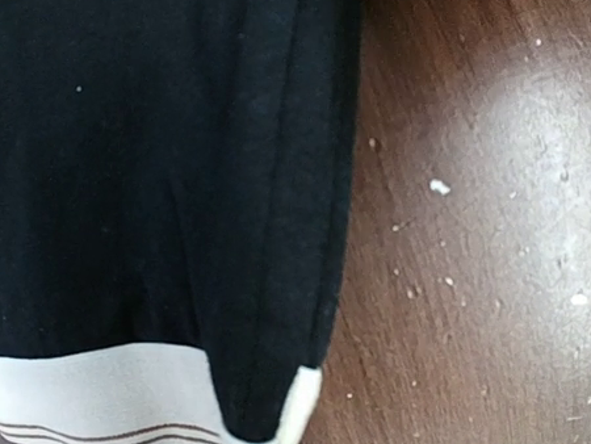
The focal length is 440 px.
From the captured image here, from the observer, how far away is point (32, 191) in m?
0.117

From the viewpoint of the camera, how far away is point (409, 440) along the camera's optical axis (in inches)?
4.44

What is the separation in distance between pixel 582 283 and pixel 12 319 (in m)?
0.172

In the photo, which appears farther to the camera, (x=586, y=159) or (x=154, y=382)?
(x=154, y=382)

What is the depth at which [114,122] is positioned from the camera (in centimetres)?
11.5

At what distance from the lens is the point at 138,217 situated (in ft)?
0.383

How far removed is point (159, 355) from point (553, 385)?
0.373 ft

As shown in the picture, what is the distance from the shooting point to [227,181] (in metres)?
0.098

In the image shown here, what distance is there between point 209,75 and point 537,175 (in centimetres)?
8.8

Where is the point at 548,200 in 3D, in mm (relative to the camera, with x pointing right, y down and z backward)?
(65, -6, -102)

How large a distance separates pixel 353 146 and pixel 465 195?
31 millimetres

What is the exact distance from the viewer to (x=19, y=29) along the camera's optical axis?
0.115m

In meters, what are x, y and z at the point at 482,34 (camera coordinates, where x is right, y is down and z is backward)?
(0.049, -0.048, -0.101)

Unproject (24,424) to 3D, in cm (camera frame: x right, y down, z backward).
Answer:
(-10.2, 7.8, -13.3)

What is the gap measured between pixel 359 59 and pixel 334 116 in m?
0.018

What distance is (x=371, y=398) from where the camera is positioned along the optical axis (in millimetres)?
114

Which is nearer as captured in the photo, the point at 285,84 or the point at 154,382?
the point at 285,84

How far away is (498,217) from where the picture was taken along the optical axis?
10.4 centimetres

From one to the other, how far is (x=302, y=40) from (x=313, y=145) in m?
0.026

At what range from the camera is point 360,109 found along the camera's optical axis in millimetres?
108

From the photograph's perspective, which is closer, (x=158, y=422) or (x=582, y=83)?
(x=582, y=83)
